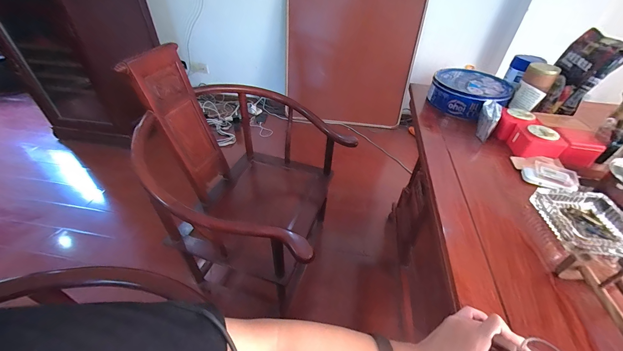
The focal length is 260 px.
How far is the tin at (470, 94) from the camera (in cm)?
91.5
